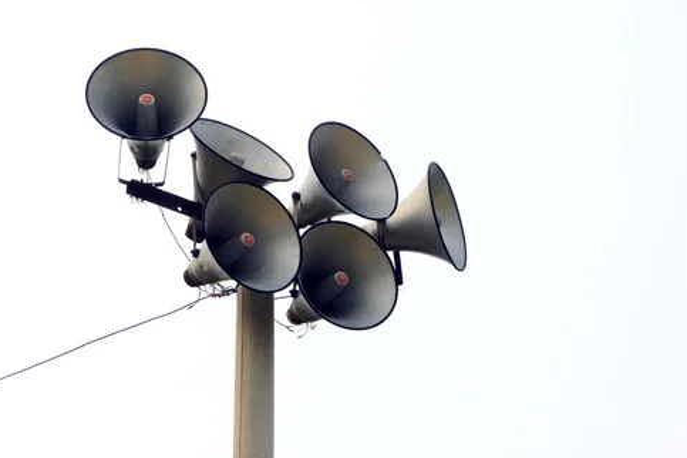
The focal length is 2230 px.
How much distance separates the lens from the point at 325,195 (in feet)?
39.0

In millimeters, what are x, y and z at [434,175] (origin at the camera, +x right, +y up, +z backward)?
(516, 302, -12632)

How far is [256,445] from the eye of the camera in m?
10.4

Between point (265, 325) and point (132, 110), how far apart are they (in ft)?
4.20

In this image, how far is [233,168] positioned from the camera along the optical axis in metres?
11.4

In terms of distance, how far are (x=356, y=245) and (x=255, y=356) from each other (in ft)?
3.88

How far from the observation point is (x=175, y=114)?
11.2 meters

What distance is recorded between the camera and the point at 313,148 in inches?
481

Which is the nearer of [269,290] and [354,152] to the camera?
[269,290]

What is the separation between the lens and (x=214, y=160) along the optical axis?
11363 millimetres

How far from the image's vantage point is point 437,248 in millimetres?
12221

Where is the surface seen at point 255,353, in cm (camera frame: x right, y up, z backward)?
(-43, -61, -1086)

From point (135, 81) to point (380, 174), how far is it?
71.8 inches

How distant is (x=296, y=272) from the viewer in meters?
10.7

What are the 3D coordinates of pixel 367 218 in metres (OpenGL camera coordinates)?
(0.13, 0.06, -12.09)

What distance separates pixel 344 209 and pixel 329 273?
47 centimetres

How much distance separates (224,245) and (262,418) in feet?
2.98

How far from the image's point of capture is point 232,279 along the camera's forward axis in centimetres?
1070

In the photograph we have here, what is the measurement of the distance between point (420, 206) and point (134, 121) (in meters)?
1.92
